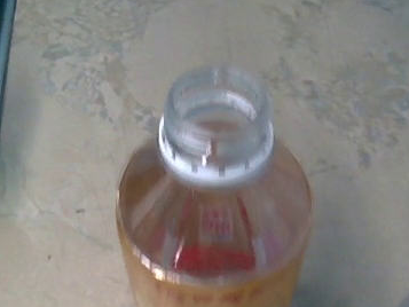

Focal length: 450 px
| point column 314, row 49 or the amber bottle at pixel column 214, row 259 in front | The amber bottle at pixel column 214, row 259. |
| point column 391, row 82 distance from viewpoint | 387 millimeters. |
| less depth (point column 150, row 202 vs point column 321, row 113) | Point column 150, row 202. |
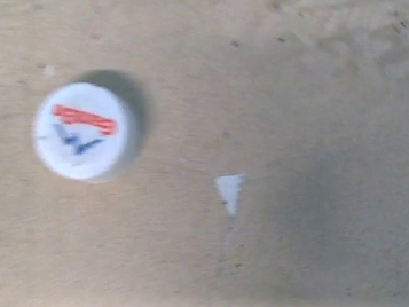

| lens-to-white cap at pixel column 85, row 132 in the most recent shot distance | 146 millimeters. |
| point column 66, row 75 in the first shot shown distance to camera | 394 millimeters. |
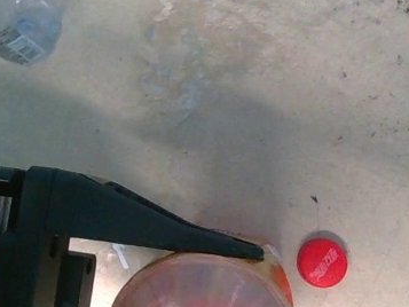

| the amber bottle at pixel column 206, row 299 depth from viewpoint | 139 millimeters. |
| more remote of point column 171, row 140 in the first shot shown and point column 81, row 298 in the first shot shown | Point column 81, row 298 in the first shot shown. |
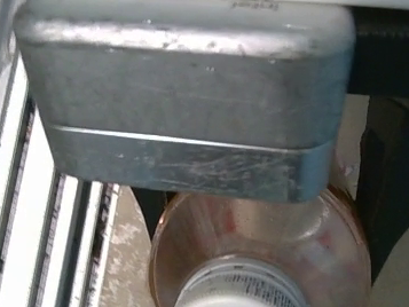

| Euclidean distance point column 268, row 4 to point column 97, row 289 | 289 millimeters. |
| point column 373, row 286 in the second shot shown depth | 142 millimeters. |
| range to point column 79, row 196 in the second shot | 157 millimeters. |
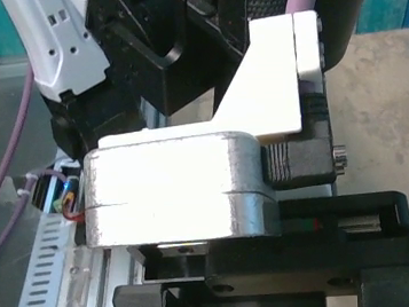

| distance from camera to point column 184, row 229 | 94 millimeters. |
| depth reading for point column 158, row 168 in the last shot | 98 millimeters. |
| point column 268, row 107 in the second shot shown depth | 153 millimeters. |
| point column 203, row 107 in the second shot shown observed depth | 156 millimeters. |
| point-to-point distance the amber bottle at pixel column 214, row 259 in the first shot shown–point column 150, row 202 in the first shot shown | 25 millimeters. |
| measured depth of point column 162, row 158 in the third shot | 295 millimeters. |
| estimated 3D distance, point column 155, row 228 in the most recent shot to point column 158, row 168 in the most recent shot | 13 millimeters. |
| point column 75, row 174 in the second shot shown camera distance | 146 millimeters. |
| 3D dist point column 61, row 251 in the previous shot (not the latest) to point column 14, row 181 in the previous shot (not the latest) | 59 millimeters. |
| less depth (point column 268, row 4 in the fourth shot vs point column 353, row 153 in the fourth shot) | Point column 268, row 4 in the fourth shot. |
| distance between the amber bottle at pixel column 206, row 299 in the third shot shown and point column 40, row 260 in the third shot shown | 55 millimeters. |
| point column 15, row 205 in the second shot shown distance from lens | 159 millimeters. |
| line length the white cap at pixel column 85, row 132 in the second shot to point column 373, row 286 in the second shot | 106 millimeters. |
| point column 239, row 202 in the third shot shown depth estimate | 285 millimeters. |
